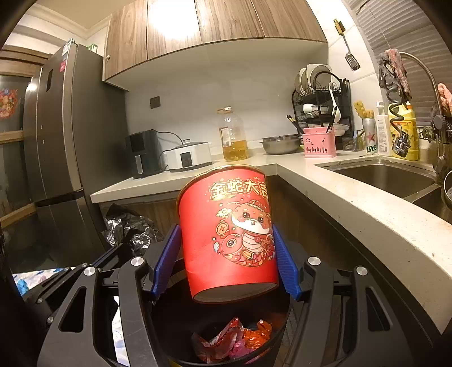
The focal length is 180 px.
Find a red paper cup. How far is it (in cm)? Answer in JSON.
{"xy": [228, 234], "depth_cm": 9.4}
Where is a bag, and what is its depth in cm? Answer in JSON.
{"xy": [130, 225], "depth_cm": 15.7}
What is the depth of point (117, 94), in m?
1.05
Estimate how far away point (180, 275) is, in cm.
30.3
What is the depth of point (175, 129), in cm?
123.6
